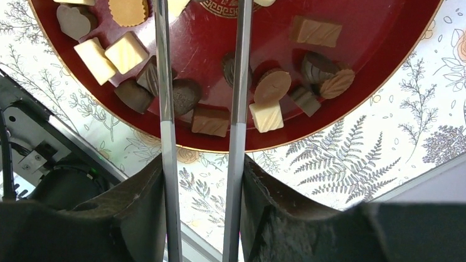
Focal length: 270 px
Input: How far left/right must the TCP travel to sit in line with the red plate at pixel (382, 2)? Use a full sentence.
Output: Centering the tool tip on the red plate calls for a sideways translation of 5.7 inches right.
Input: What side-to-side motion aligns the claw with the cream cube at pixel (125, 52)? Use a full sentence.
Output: Taken left-right from the claw, the cream cube at pixel (125, 52) is located 2.5 inches left.
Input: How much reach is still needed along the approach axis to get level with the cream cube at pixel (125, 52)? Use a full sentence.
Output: In the pointing direction, the distance still to close between the jaws and the cream cube at pixel (125, 52) is 4.0 inches.
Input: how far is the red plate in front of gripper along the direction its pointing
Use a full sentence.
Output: Along where the gripper points, the separation between its tips and the red plate is 5.2 inches.
